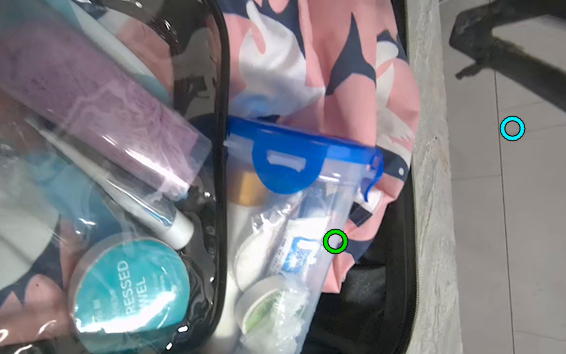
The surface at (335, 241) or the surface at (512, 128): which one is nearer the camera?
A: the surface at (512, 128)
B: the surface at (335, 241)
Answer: B
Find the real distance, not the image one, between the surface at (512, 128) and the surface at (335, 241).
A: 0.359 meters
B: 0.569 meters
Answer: B
